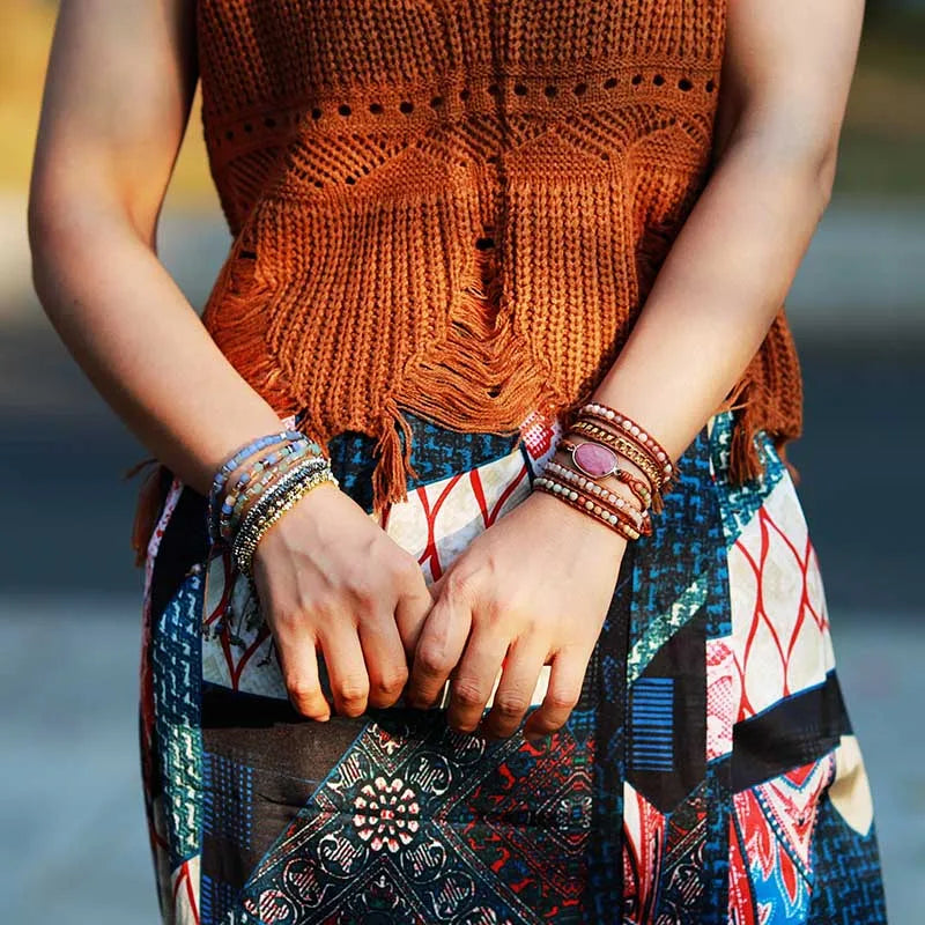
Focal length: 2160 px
The distance separating the pale blue beaded bracelet @ [234, 465] and the small bead bracelet @ [600, 502] is roughly 174mm.
From the lens, the small bead bracelet @ [600, 502] is about 997mm away.
The camera is separated from the multicolored seed bead bracelet @ [278, 507] by 1007mm.
The pale blue beaded bracelet @ [234, 465] lies at roughly 1019mm from the camera.
The spot at pixel [467, 330] lies at roughly 1066mm from the camera.
